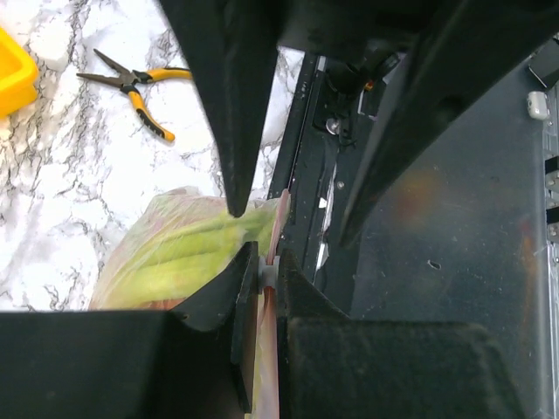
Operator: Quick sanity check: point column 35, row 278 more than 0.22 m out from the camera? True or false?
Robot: True.
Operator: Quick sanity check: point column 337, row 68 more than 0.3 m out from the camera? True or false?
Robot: True.
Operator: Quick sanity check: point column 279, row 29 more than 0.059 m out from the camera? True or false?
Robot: True.
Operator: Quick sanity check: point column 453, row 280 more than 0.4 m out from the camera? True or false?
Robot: True.
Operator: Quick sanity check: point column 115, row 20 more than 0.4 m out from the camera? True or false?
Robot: True.
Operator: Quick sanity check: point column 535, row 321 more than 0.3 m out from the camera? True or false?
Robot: True.
